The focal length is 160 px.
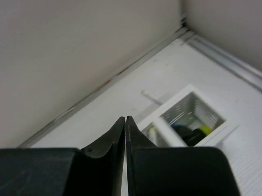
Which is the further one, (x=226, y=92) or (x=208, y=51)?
(x=208, y=51)

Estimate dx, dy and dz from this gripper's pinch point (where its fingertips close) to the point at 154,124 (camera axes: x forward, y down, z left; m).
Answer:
(0.130, 0.025, -0.044)

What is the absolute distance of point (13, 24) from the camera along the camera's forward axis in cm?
30.7

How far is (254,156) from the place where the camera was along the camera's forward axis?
32.3cm

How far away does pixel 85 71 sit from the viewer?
0.474 m

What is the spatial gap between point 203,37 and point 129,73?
0.885 ft

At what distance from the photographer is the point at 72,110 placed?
0.525m

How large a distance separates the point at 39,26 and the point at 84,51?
118mm

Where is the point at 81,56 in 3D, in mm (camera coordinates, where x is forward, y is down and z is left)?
(435, -114, 135)

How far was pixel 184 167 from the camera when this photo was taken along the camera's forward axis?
0.031 meters

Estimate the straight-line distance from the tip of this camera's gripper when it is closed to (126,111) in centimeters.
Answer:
31.1

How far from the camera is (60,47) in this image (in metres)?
0.388

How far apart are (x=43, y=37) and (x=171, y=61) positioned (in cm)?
34.7

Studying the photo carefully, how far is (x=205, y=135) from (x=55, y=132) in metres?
0.430

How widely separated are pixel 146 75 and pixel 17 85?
0.342 m

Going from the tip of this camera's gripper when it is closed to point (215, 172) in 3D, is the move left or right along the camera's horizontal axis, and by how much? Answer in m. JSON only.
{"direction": "right", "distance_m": 0.021}

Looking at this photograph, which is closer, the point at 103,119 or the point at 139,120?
the point at 139,120

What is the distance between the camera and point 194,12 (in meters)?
0.498

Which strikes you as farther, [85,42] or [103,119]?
[103,119]

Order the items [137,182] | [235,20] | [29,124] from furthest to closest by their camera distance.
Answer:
[29,124] → [235,20] → [137,182]

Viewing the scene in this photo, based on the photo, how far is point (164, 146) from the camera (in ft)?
0.943

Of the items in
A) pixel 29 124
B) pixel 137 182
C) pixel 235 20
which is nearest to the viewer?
pixel 137 182

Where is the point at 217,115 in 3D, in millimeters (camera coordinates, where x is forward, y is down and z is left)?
(262, 27, -140)

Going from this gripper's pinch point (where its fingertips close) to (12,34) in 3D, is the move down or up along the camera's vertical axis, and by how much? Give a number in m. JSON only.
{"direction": "up", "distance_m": 0.147}

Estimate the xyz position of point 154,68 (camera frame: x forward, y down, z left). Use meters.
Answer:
(0.501, -0.094, -0.069)

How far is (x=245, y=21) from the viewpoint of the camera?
37.5 centimetres

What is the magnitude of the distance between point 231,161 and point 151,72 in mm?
305
